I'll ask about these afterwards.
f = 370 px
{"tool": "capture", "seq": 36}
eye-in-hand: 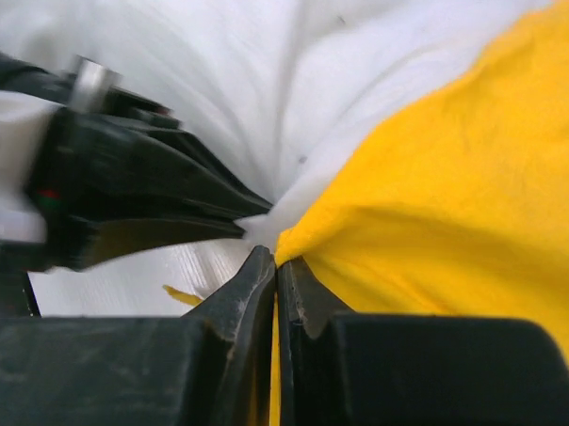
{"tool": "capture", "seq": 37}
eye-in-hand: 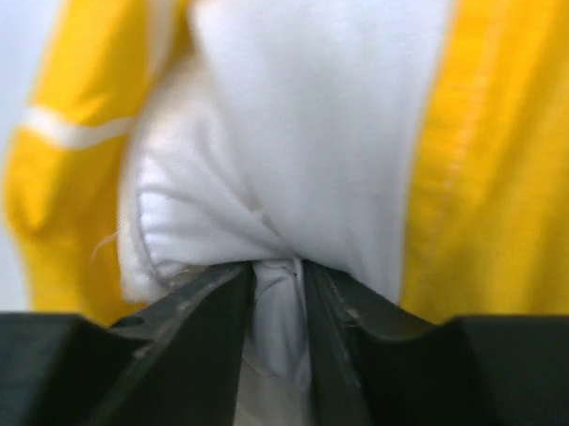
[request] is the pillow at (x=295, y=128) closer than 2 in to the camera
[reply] Nope
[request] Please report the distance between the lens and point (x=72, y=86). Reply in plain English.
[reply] Measured from the camera, point (x=72, y=86) is 4.0 in away.
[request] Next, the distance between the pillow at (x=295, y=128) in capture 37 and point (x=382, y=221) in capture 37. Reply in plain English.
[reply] Between the pillow at (x=295, y=128) in capture 37 and point (x=382, y=221) in capture 37, the distance is 1.4 in.
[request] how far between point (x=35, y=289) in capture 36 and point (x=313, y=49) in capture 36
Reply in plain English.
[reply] Straight-line distance, point (x=35, y=289) in capture 36 to point (x=313, y=49) in capture 36: 15.5 in.
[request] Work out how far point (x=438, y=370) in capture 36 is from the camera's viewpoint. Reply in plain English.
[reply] From the look of it, point (x=438, y=370) in capture 36 is 1.2 in from the camera.
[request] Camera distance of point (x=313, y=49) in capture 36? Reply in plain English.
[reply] Along the camera's viewing axis, point (x=313, y=49) in capture 36 is 9.9 in out.
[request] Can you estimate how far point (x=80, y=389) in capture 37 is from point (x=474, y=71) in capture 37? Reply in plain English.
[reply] A string stretched from point (x=474, y=71) in capture 37 to point (x=80, y=389) in capture 37 would measure 4.1 in.
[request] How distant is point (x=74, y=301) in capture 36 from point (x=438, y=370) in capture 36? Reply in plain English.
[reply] Point (x=74, y=301) in capture 36 lies at a distance from point (x=438, y=370) in capture 36 of about 17.5 in.
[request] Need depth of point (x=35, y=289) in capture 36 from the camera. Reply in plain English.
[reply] The picture puts point (x=35, y=289) in capture 36 at a depth of 16.1 in.
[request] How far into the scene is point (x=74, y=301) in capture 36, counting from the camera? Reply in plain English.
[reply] The z-distance from the camera to point (x=74, y=301) in capture 36 is 15.5 in.
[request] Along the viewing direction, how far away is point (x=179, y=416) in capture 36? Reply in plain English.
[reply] The camera is separated from point (x=179, y=416) in capture 36 by 1.1 in.
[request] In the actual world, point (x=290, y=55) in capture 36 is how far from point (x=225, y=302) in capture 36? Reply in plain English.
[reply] The distance of point (x=290, y=55) in capture 36 from point (x=225, y=302) in capture 36 is about 8.3 in.
